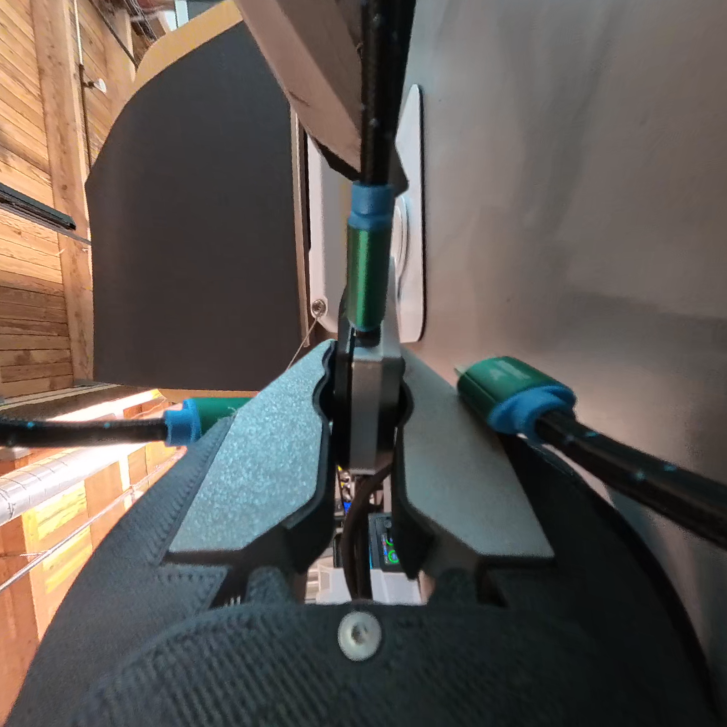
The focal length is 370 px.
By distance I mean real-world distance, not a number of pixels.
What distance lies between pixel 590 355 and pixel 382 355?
0.076 m

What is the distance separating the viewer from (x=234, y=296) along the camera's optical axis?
31.3cm

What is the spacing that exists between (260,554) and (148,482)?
5.475m

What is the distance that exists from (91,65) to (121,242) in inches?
231.76

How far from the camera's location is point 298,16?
0.244 ft

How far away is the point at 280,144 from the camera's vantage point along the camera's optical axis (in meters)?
0.284

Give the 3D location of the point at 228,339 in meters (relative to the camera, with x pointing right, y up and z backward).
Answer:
(-0.117, 0.019, -0.318)

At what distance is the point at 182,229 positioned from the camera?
13.59 inches

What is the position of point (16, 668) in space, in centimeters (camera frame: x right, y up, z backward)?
(-258.2, -228.3, -261.8)

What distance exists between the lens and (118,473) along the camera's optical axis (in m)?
3.828

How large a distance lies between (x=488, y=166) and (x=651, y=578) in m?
0.190

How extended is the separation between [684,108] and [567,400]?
78 mm

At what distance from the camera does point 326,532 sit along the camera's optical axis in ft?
0.250

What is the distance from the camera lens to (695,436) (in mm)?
87

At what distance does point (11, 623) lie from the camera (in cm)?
259.9

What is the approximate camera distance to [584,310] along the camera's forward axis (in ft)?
0.410

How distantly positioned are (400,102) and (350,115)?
0.060ft

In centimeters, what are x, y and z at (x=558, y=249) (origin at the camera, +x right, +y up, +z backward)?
(7.3, 4.2, -13.9)
